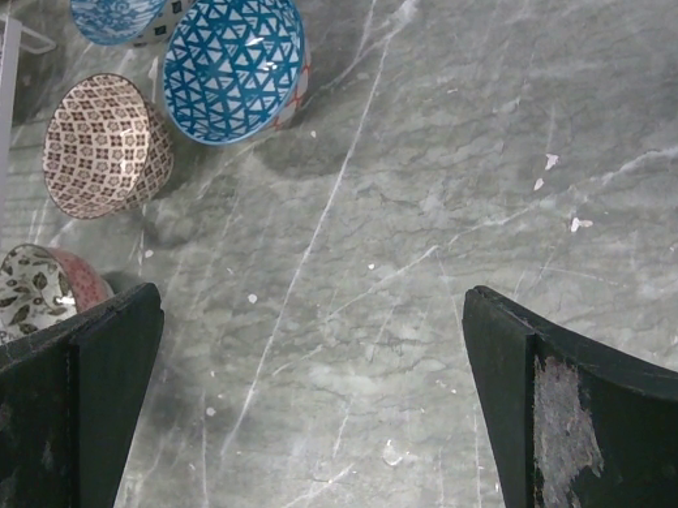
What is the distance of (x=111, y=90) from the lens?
39.8 centimetres

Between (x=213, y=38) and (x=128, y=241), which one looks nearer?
(x=213, y=38)

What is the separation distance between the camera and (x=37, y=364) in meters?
0.085

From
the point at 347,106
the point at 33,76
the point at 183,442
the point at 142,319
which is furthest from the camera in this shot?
the point at 33,76

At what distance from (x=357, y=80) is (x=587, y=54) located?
148mm

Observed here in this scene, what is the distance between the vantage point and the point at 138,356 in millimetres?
130

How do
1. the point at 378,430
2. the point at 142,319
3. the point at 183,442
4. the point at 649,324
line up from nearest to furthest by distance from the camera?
1. the point at 142,319
2. the point at 649,324
3. the point at 378,430
4. the point at 183,442

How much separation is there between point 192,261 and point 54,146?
0.488 feet

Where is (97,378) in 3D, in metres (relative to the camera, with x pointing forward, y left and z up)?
(0.106, 0.050, -0.026)

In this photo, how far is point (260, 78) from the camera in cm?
38.5

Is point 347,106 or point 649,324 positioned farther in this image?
point 347,106

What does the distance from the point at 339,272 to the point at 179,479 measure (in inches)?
8.32

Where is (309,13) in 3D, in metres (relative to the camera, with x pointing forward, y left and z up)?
(0.383, 0.023, 0.184)

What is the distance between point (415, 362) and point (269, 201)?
15.9 cm

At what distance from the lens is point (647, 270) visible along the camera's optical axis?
0.284 meters

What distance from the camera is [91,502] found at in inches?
4.13

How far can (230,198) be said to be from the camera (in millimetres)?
402

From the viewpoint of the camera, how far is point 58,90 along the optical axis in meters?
0.496

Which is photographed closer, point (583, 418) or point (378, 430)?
point (583, 418)

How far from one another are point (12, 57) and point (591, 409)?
54.5cm

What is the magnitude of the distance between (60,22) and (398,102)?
0.380m

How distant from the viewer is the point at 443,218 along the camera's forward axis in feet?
1.089

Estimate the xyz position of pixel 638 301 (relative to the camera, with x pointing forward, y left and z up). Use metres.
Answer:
(0.285, -0.165, -0.026)
